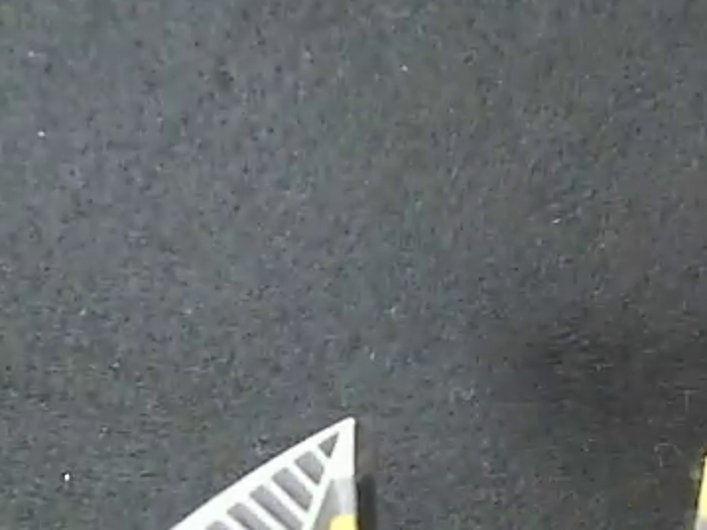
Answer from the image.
**Question:** How far from the camera would you say point (x=530, y=109) is?
[1] 17 cm [2] 36 cm [3] 8 cm [4] 3 cm
**Answer:** 1

**Question:** Depth to point (x=688, y=359), please.
[1] 10 cm [2] 17 cm
**Answer:** 2

**Question:** Point (x=312, y=103) closer than 26 cm to the lens?
[1] No [2] Yes
**Answer:** 2

**Question:** I need the actual distance from point (x=530, y=109) to point (x=50, y=71), not the on-screen one.
[1] 37 cm [2] 10 cm [3] 24 cm [4] 15 cm
**Answer:** 2

**Question:** is point (x=404, y=176) closer than 30 cm to the camera
[1] No [2] Yes
**Answer:** 2

